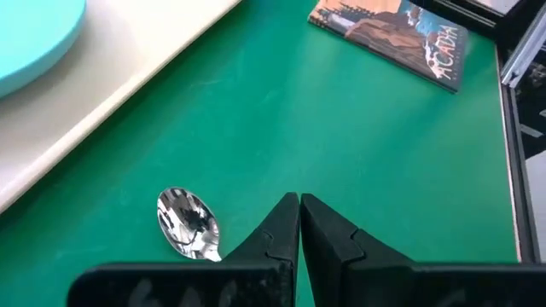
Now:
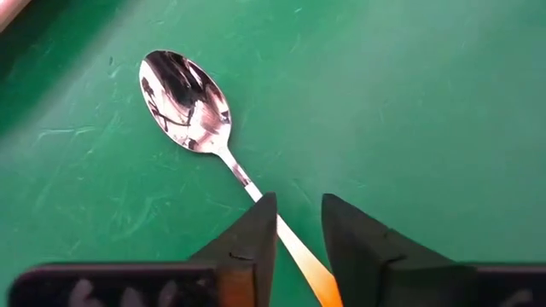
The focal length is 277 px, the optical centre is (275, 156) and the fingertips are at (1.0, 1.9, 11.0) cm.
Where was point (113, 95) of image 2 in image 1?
[125, 218]
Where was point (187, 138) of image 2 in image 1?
[191, 250]
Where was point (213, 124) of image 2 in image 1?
[211, 237]
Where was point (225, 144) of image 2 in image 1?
[216, 250]
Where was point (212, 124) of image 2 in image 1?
[210, 237]
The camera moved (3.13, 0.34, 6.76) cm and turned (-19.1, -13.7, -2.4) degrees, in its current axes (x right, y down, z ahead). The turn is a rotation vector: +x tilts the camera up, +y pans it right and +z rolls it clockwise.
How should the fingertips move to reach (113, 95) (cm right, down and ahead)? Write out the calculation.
In image 1: (125, 218)
Lens distortion: small
With the camera's turn undone = (125, 218) rotated by (19.1, 13.7, 2.4) degrees = (204, 118)
Shift in x = 204 - 113 = 91 px
Pixels from centre = 204 - 275 = -71 px
Depth = (focal length × move right - pixels from centre × move ahead) / shift = (277 × 3.13 - (-71) × 6.76) / 91 = (867.01 - (-479.96)) / 91 = 1346.97 / 91 = 14.8 cm
Right of the camera = (x - centre x) × depth / focal length = (113 - 275) × 14.8 / 277 = -8.7 cm
Down from the camera = (y - centre y) × depth / focal length = (95 - 156) × 14.8 / 277 = -3.3 cm
Offset = (right, down, depth) - fingertips = (-8.7, -3.3, 14.8) - (1.0, 1.9, 11.0) = (-9.7, -5.2, 3.8) cm
Would the fingertips close on that exact spot? no
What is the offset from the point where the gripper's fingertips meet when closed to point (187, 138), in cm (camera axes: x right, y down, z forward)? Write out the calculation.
In image 1: (191, 250)
Lens distortion: small
With the camera's turn undone = (191, 250) rotated by (19.1, 13.7, 2.4) degrees = (261, 150)
Shift in x = 261 - 187 = 74 px
Pixels from centre = 261 - 275 = -14 px
Depth = (focal length × move right - pixels from centre × move ahead) / shift = (277 × 3.13 - (-14) × 6.76) / 74 = (867.01 - (-94.64)) / 74 = 961.65 / 74 = 13.0 cm
Right of the camera = (x - centre x) × depth / focal length = (187 - 275) × 13.0 / 277 = -4.1 cm
Down from the camera = (y - centre y) × depth / focal length = (138 - 156) × 13.0 / 277 = -0.8 cm
Offset = (right, down, depth) - fingertips = (-4.1, -0.8, 13.0) - (1.0, 1.9, 11.0) = (-5.1, -2.7, 2.0) cm
Would the fingertips close on that exact spot? no
